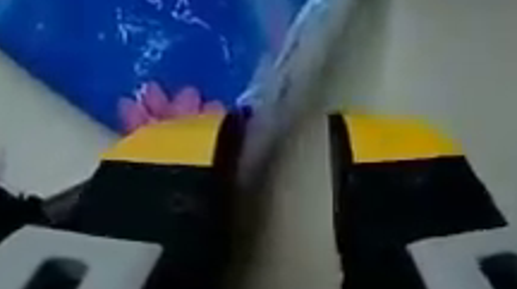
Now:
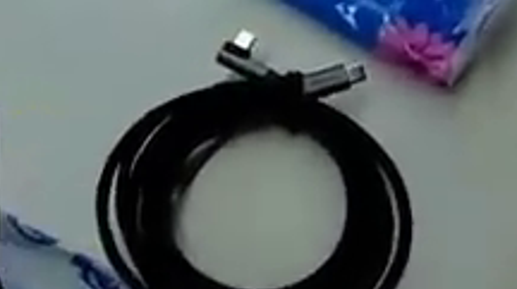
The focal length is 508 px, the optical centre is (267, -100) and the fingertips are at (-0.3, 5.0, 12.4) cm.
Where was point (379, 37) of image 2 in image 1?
[122, 116]
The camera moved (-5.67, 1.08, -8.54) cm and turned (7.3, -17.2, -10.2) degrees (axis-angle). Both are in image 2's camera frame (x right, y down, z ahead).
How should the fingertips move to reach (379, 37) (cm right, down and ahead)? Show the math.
Match in image 1: (122, 116)
Lens distortion: too large to triangulate
Depth by eye ~ 21.1 cm
Right of the camera ~ 4.9 cm
Down from the camera ~ 5.9 cm
From the fingertips = (right, down, depth) - fingertips = (4.9, 5.9, 21.1) - (-0.3, 5.0, 12.4) = (5.2, 0.9, 8.7) cm
If I closed now, would that point be between the fingertips? no
